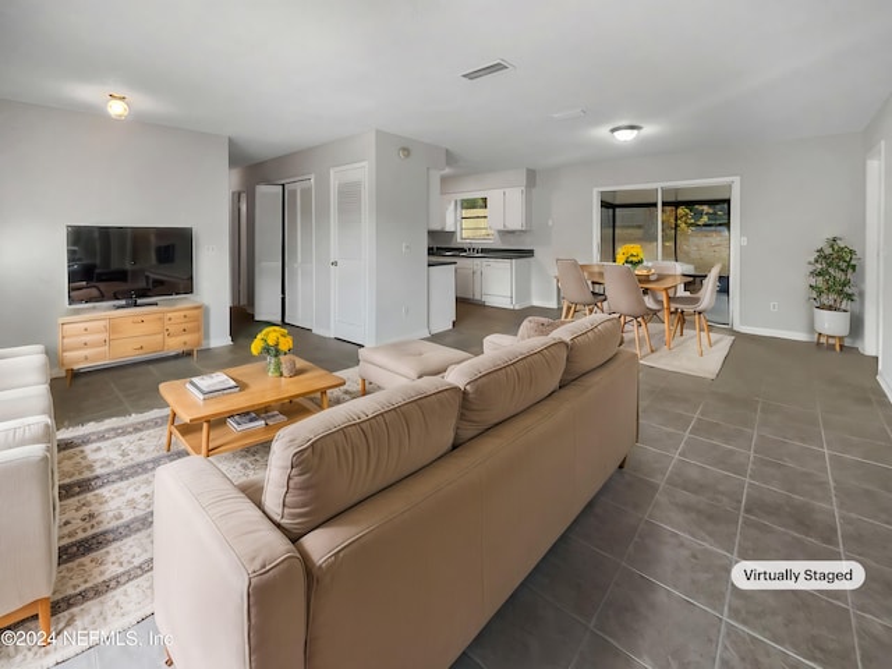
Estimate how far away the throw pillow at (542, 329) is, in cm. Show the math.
Endpoints: (518, 329), (570, 321)
Physical span ≈ 30.7 cm
Span in the image = sqrt((570 - 518)^2 + (329 - 321)^2) = 53 px
Focal length ≈ 470 px
Distance = focal length * physical span / span in the image = 470 * 30.7 / 53 = 272.2 cm
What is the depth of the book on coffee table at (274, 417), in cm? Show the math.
Endpoints: (264, 421), (287, 416)
Physical span ≈ 13.2 cm
Span in the image = sqrt((287 - 264)^2 + (421 - 416)^2) = 24 px
Distance = focal length * physical span / span in the image = 470 * 13.2 / 24 = 258.5 cm
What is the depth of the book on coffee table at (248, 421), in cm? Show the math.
Endpoints: (227, 425), (263, 418)
Physical span ≈ 20.0 cm
Span in the image = sqrt((263 - 227)^2 + (425 - 418)^2) = 37 px
Distance = focal length * physical span / span in the image = 470 * 20.0 / 37 = 254.1 cm
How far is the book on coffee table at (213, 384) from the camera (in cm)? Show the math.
Endpoints: (189, 390), (233, 379)
Physical span ≈ 25.6 cm
Span in the image = sqrt((233 - 189)^2 + (390 - 379)^2) = 45 px
Distance = focal length * physical span / span in the image = 470 * 25.6 / 45 = 267.4 cm
